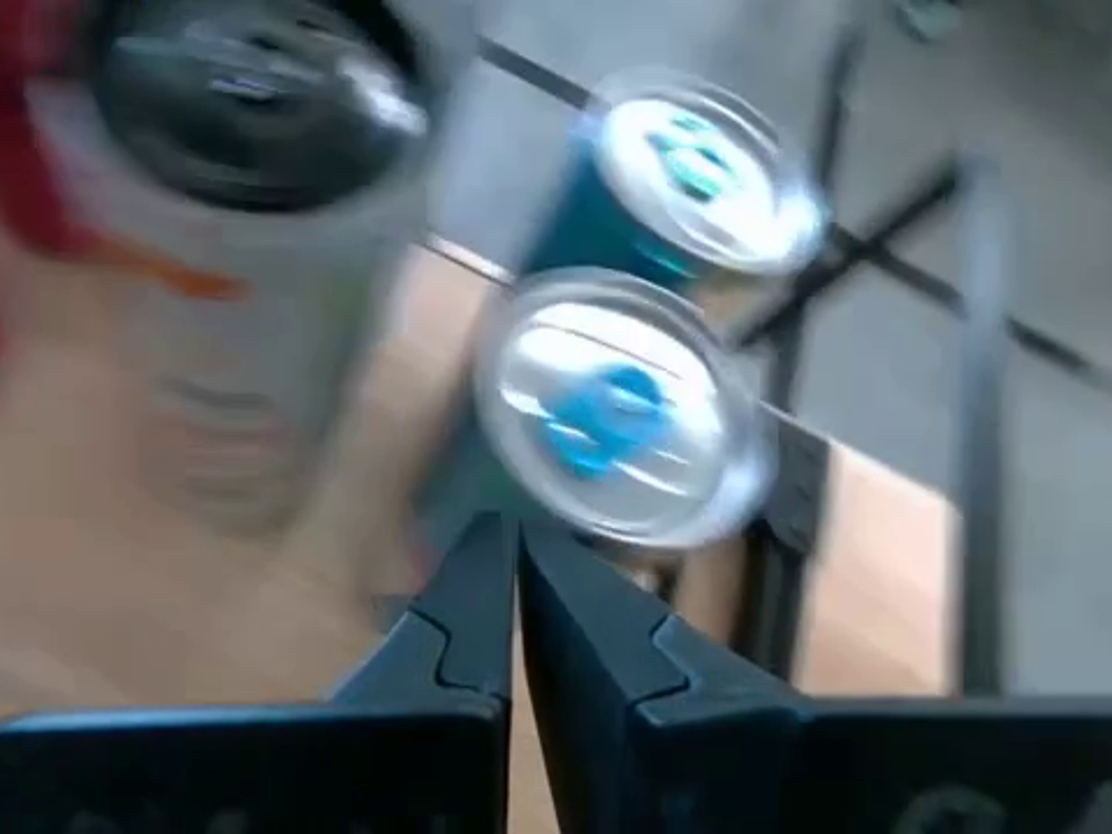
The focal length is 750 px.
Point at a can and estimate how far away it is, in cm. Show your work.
Pixel: (689, 207)
Endpoints: (570, 170), (821, 197)
Size in pixels = √((821 - 570)² + (197 - 170)²) = 252 px
Actual size ≈ 5.6 cm
Depth = focal length × actual size / size in pixels = 750 × 5.6 / 252 = 16.7 cm
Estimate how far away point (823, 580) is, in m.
0.32
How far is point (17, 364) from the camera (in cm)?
24.2
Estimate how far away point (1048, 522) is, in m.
1.66
